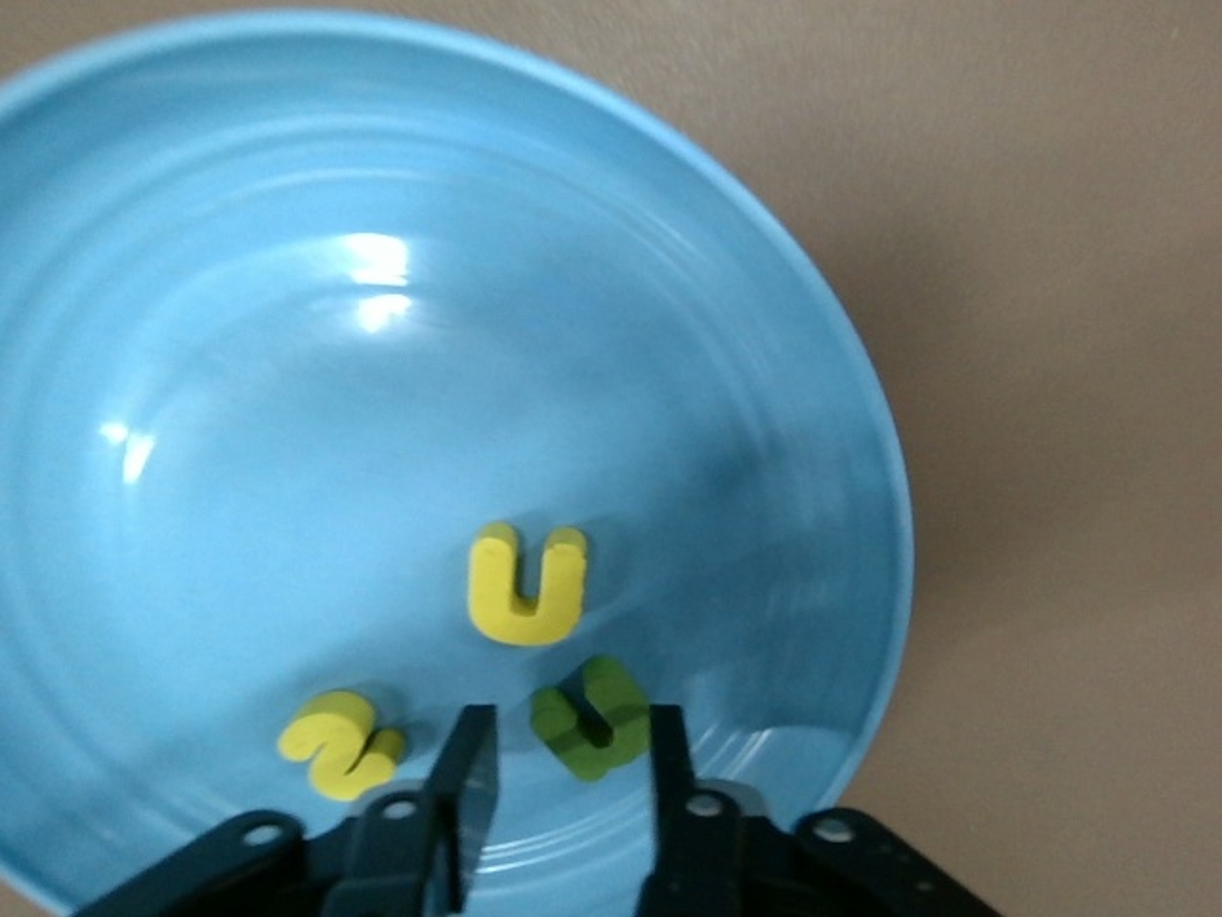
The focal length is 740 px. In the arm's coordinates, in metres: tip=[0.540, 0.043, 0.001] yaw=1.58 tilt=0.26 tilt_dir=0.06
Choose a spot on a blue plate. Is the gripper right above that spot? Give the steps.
Blue plate: at (230, 304)
Spot straight below the gripper: (570, 747)
Error right in the image: about -0.060 m
Error up in the image: about 0.097 m
Image right, in the arm's axes = (cos(yaw), sin(yaw)) = (cos(1.58), sin(1.58)) = (-0.009, 1.000)
Image up, in the arm's axes = (-sin(yaw), cos(yaw)) = (-1.000, -0.009)
Move = error right * image right + error up * image up = -0.060 * (-0.009, 1.000) + 0.097 * (-1.000, -0.009) = (-0.096, -0.061) m
Target = tip + move = (0.540, 0.043) + (-0.096, -0.061) = (0.444, -0.018) m
Distance to move = sqrt((-0.096)^2 + (-0.061)^2) = 0.114 m
Lined up (within 0.02 m)? 0.114 >= 0.02, so no
